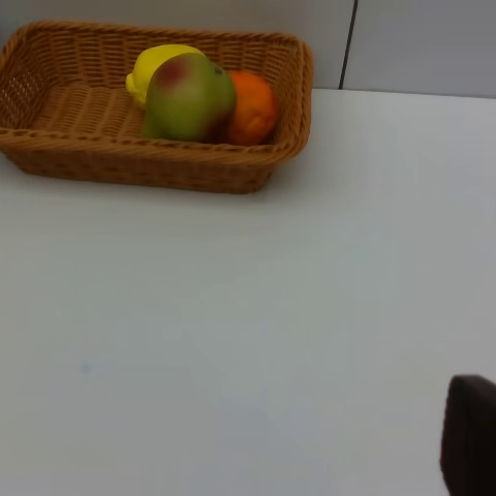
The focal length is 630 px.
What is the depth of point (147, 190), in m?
0.578
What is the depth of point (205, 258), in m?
0.520
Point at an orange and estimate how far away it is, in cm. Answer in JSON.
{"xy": [249, 104], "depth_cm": 56.4}
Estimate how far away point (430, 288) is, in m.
0.496
